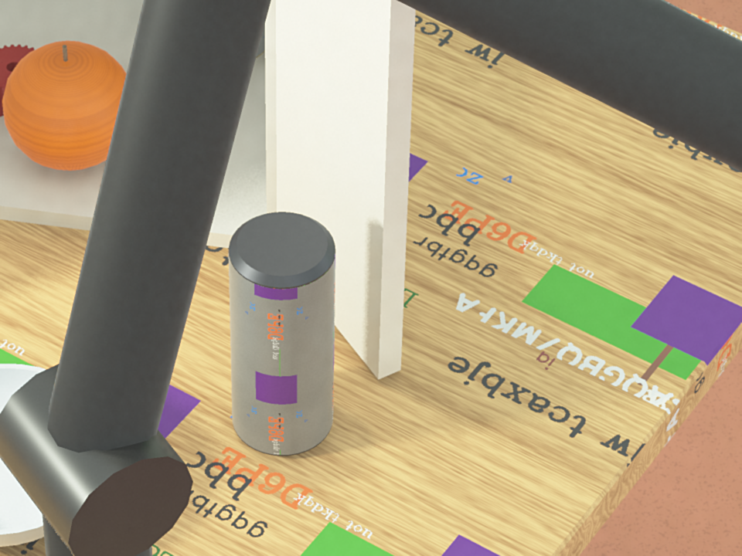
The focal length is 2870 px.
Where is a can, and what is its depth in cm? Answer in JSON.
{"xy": [282, 332], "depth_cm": 142.2}
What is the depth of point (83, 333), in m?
1.196
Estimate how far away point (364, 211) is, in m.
1.462
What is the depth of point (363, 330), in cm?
152.2
